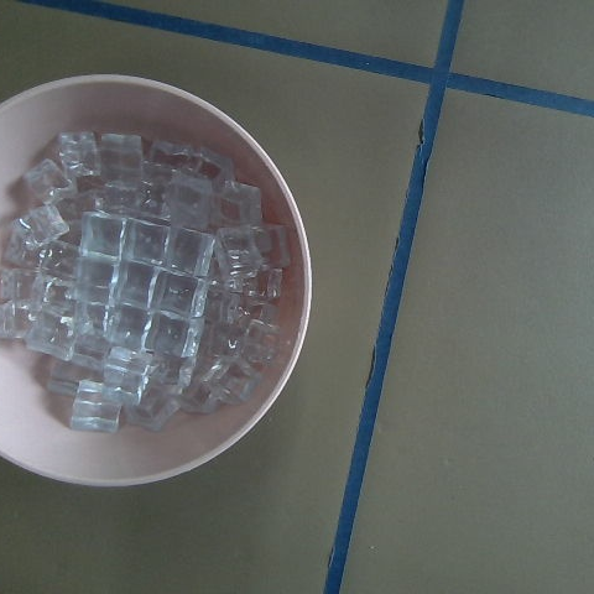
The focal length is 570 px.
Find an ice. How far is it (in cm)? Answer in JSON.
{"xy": [95, 413], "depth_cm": 32.7}
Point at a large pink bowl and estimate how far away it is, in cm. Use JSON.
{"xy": [19, 420], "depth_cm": 30.9}
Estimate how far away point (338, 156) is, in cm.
37.1
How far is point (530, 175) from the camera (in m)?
0.370
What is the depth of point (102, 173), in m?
0.326
